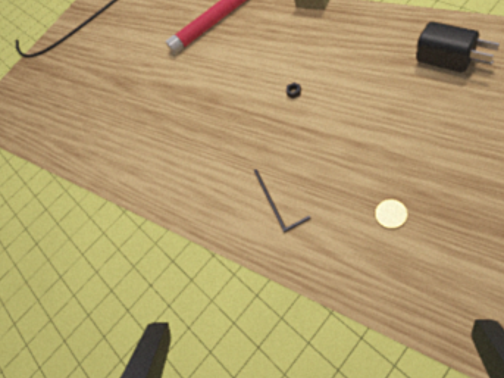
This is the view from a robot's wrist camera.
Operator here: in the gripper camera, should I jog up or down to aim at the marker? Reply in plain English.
Camera frame says up.
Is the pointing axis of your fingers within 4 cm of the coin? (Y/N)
N.
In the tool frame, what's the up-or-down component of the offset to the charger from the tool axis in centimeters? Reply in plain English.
Approximately 4.1 cm up.
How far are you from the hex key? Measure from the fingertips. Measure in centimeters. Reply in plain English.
18.6 cm.
